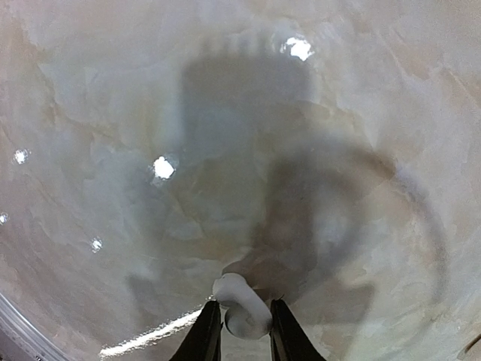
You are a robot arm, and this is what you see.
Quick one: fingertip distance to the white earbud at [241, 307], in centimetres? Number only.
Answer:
1.2
